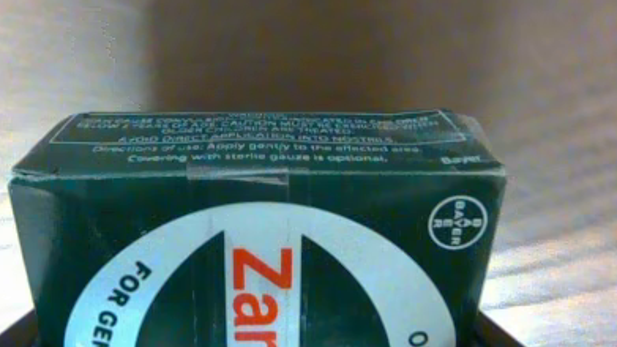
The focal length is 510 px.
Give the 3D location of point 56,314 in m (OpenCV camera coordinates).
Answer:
(-0.034, 0.019, 0.067)

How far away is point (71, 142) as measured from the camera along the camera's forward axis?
68mm

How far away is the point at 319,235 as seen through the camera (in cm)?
6.5

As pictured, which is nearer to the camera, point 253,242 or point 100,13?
point 253,242

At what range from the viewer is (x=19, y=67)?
0.324 feet

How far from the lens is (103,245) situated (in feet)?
0.207

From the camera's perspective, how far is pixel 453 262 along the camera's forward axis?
0.069 metres

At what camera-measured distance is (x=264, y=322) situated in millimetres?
70

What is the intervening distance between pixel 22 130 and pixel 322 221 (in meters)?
0.076

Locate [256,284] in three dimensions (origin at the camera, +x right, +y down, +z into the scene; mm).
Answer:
(-7, 14, 67)

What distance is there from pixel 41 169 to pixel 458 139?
5.5 cm

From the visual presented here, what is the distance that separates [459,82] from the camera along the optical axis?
0.099 m

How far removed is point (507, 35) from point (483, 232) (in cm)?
4.5

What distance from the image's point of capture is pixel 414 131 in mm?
75

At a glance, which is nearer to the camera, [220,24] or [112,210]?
[112,210]

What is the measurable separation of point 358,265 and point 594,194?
6.5cm

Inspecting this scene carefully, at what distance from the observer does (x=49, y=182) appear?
6.0 centimetres

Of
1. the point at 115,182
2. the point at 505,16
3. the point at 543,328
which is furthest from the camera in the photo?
the point at 543,328

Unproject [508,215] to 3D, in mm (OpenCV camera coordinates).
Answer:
(41, 8, 110)

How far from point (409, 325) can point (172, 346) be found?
0.032 m

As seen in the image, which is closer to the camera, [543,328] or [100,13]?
[100,13]

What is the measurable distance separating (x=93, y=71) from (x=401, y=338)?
0.075m

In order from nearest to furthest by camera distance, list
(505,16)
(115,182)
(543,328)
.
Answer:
(115,182), (505,16), (543,328)
